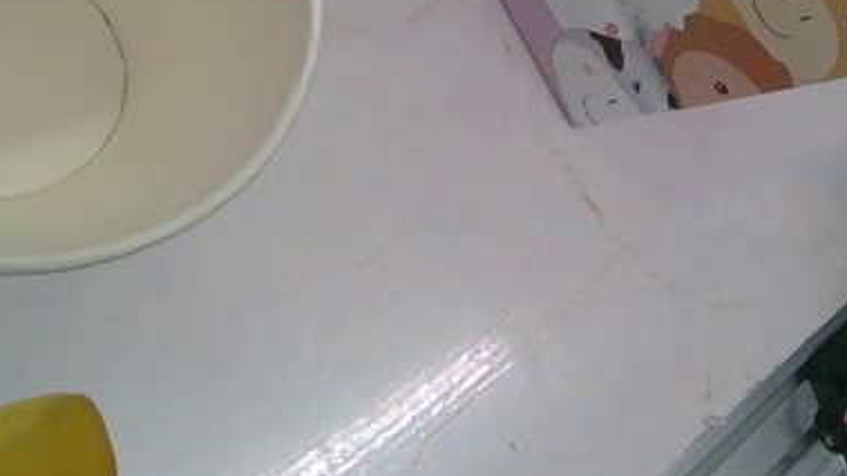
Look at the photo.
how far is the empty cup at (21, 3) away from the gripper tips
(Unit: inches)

About 7.6 inches.

